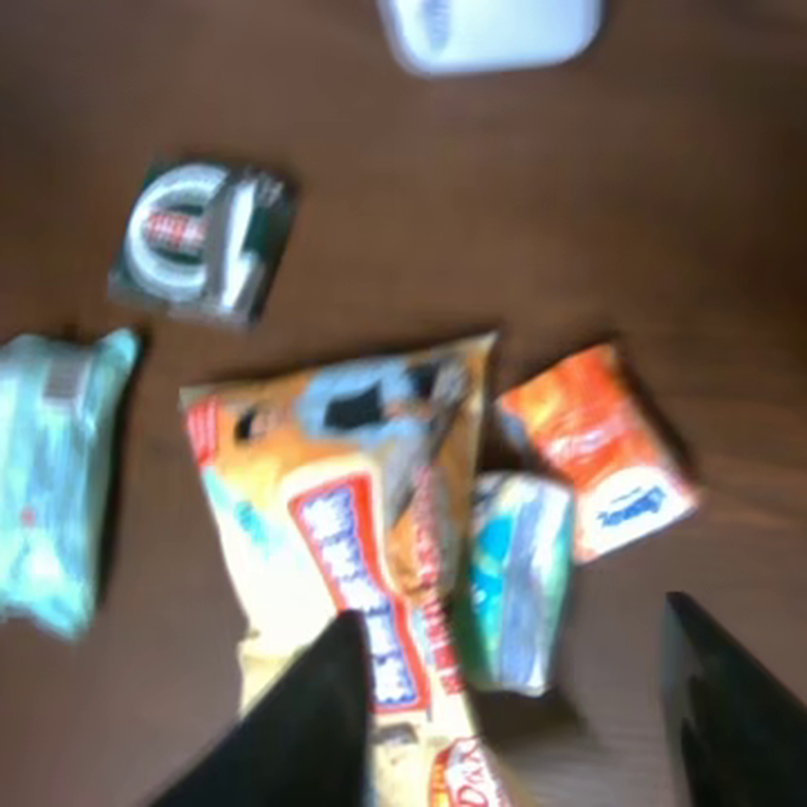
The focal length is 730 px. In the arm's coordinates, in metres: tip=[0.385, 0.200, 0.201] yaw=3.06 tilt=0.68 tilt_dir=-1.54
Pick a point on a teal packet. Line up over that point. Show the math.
Teal packet: pixel (5, 557)
Where the gripper would land: (540, 615)
Gap right in the image ≈ -0.210 m
Gap up in the image ≈ 0.018 m
Image right, in the arm's axes = (cos(yaw), sin(yaw)) = (cos(3.06), sin(3.06)) = (-0.997, 0.082)
Image up, in the arm's axes = (-sin(yaw), cos(yaw)) = (-0.082, -0.997)
Move = gap right × image right + gap up × image up = -0.210 × (-0.997, 0.082) + 0.018 × (-0.082, -0.997) = (0.208, -0.035) m
Goal = tip + move = (0.385, 0.200) + (0.208, -0.035) = (0.593, 0.165) m
Distance to move = √(0.208² + (-0.035)²) = 0.211 m
Lined up before moving (within 0.02 m)? 0.211 ≥ 0.02, so no
